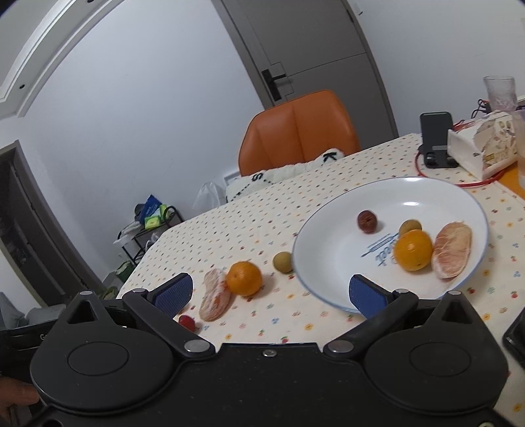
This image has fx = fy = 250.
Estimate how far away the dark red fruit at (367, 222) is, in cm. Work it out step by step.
Real size ≈ 2.7 cm
Endpoints: (367, 210), (367, 233)
Size in pixels = 233 - 210 = 23 px
Depth = focal length · real size / size in pixels = 250 · 2.7 / 23 = 29.3 cm
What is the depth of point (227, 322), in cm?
25.9
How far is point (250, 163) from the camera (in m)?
0.91
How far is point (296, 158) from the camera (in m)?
0.88
